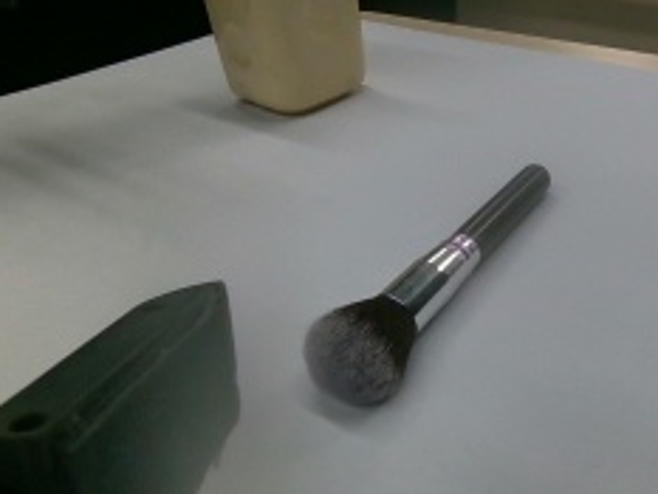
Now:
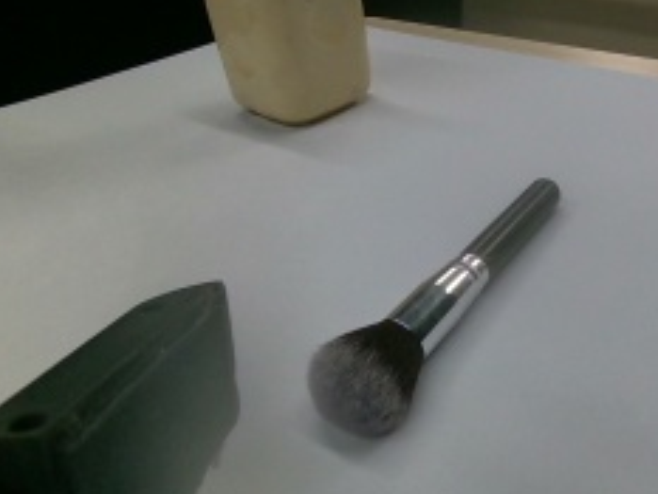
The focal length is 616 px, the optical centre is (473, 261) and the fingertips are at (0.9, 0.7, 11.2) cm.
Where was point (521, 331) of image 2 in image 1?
[511, 309]
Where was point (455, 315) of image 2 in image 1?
[447, 293]
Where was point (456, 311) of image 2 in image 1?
[448, 289]
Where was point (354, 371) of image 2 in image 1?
[349, 340]
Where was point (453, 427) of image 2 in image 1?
[444, 398]
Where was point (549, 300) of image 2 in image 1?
[539, 280]
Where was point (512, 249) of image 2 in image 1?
[503, 231]
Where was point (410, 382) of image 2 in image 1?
[403, 354]
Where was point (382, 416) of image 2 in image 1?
[376, 385]
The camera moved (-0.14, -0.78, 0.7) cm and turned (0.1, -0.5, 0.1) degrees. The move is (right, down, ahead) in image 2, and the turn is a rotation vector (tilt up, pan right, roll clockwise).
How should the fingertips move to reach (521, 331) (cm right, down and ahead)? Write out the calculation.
Match in image 1: (511, 309)
Lens distortion: small
With the camera's turn undone = (511, 309) rotated by (-0.1, 0.5, -0.1) degrees = (516, 310)
Parallax in y = 310 − 331 = -21 px
Pixels from centre = 310 − 261 = 49 px
Depth = (focal length × move down − pixels from centre × move ahead) / parallax = (616 × (-0.78) − 49 × 0.7) / (-21) = (-480.48 − 34.3) / (-21) = -514.78 / (-21) = 24.5 cm
Right of the camera = (x − centre x) × depth / focal length = (521 − 473) × 24.5 / 616 = 1.9 cm
Down from the camera = (y − centre y) × depth / focal length = (331 − 261) × 24.5 / 616 = 2.8 cm
Offset = (right, down, depth) − fingertips = (1.9, 2.8, 24.5) − (0.9, 0.7, 11.2) = (1.0, 2.1, 13.3) cm
Would closing now pinch that exact spot? no
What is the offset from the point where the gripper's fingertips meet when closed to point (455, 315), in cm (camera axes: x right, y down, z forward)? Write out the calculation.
Match in image 1: (447, 293)
Lens distortion: small
With the camera's turn undone = (447, 293) rotated by (-0.1, 0.5, -0.1) degrees = (452, 294)
Parallax in y = 294 − 315 = -21 px
Pixels from centre = 294 − 261 = 33 px
Depth = (focal length × move down − pixels from centre × move ahead) / parallax = (616 × (-0.78) − 33 × 0.7) / (-21) = (-480.48 − 23.1) / (-21) = -503.58 / (-21) = 24.0 cm
Right of the camera = (x − centre x) × depth / focal length = (455 − 473) × 24.0 / 616 = -0.7 cm
Down from the camera = (y − centre y) × depth / focal length = (315 − 261) × 24.0 / 616 = 2.1 cm
Offset = (right, down, depth) − fingertips = (-0.7, 2.1, 24.0) − (0.9, 0.7, 11.2) = (-1.6, 1.4, 12.8) cm
Would closing now pinch that exact spot? no
